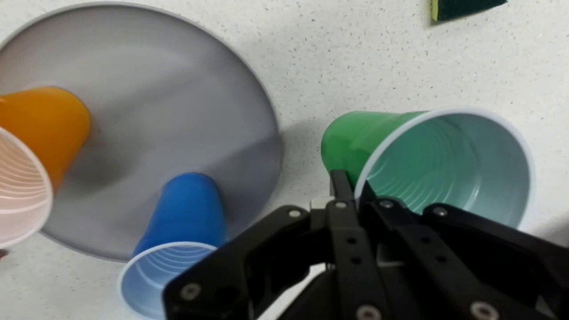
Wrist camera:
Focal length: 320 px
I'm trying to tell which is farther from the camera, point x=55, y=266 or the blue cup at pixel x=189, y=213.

It's point x=55, y=266.

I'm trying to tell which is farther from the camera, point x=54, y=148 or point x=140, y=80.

It's point x=140, y=80.

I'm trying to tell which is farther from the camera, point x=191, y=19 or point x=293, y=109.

It's point x=293, y=109.

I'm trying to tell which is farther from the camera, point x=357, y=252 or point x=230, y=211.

It's point x=230, y=211.

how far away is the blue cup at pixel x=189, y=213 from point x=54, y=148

Looks like 103 mm.

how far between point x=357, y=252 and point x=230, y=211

About 286 mm apart.

